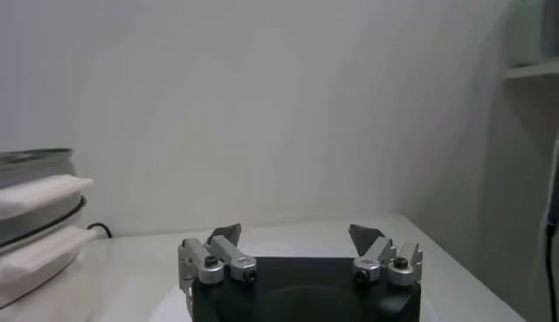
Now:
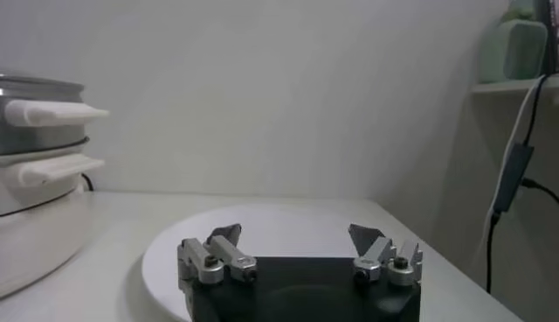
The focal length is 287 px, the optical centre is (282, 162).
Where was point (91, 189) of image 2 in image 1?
[109, 236]
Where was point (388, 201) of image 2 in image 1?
[419, 213]
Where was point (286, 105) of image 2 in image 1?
[292, 126]
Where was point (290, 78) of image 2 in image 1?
[292, 96]
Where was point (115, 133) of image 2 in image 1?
[124, 178]
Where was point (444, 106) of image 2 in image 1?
[471, 100]
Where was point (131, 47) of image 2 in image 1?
[127, 91]
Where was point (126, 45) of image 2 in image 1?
[122, 90]
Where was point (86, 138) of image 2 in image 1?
[82, 202]
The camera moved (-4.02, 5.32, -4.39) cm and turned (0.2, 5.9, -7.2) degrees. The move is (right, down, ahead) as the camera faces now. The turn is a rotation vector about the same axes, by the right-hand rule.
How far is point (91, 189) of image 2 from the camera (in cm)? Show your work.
In image 1: (109, 236)
Lens distortion: small
With the camera's turn undone = (109, 236) rotated by (-0.2, -5.9, 7.2) degrees = (57, 217)
Shift in x = 57 - 91 = -34 px
Pixels from centre = 57 - 282 = -225 px
Depth = (focal length * move right - pixels from centre * move ahead) / shift = (287 * (-4.02) - (-225) * (-4.39)) / (-34) = (-1153.74 - 987.75) / (-34) = -2141.49 / (-34) = 63.0 cm
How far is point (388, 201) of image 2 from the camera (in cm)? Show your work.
In image 1: (419, 213)
Lens distortion: small
With the camera's turn undone = (419, 213) rotated by (-0.2, -5.9, 7.2) degrees = (377, 226)
Shift in y = 226 - 201 = 25 px
Pixels from centre = 226 - 162 = 64 px
Depth = (focal length * move down - pixels from centre * move ahead) / shift = (287 * 5.32 - 64 * (-4.39)) / 25 = (1526.84 - (-280.96)) / 25 = 1807.8 / 25 = 72.3 cm
